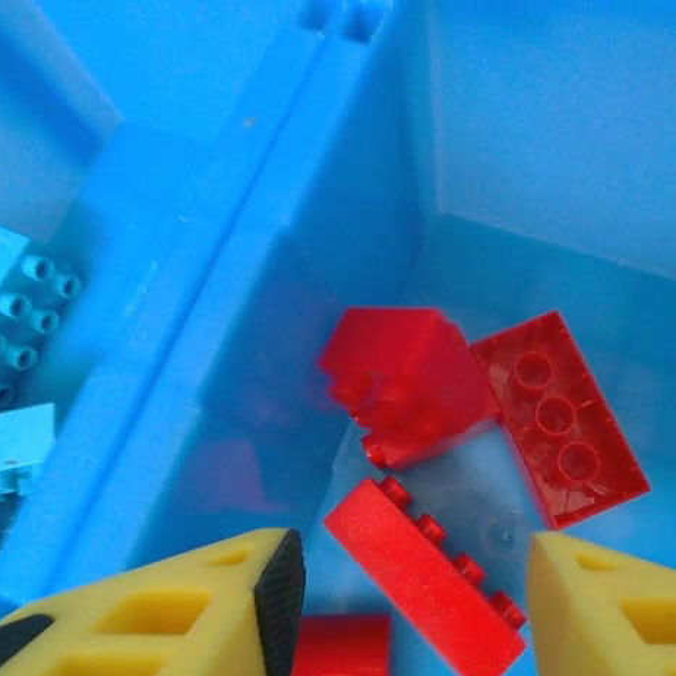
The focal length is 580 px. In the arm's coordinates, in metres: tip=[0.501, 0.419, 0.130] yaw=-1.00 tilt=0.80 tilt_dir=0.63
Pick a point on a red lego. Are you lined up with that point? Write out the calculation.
Red lego: at (564, 430)
Going straight down, the gripper lands at: (426, 553)
Offset right in the picture: about 0.042 m
Offset up in the picture: about 0.036 m
Picture right, in the arm's axes = (cos(yaw), sin(yaw)) = (cos(-1.00), sin(-1.00)) = (0.540, -0.841)
Picture up, in the arm's axes = (-sin(yaw), cos(yaw)) = (0.841, 0.540)
Move = offset right * picture right + offset up * picture up = 0.042 * (0.540, -0.841) + 0.036 * (0.841, 0.540) = (0.053, -0.016) m
Target = tip + move = (0.501, 0.419) + (0.053, -0.016) = (0.554, 0.403) m
Length of the move = sqrt(0.053^2 + (-0.016)^2) = 0.055 m
Lined up (within 0.02 m)? 0.055 >= 0.02, so no
